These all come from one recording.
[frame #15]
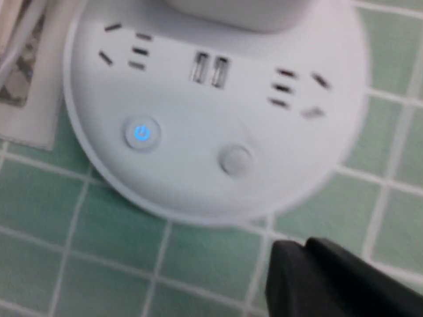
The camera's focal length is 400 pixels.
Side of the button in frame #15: left.
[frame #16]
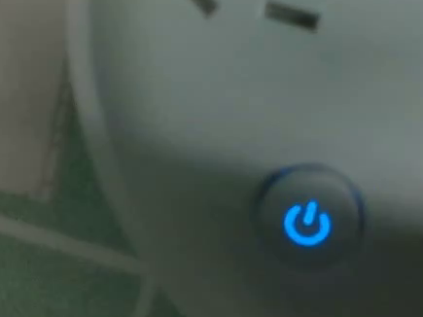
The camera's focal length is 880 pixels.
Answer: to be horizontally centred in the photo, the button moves left.
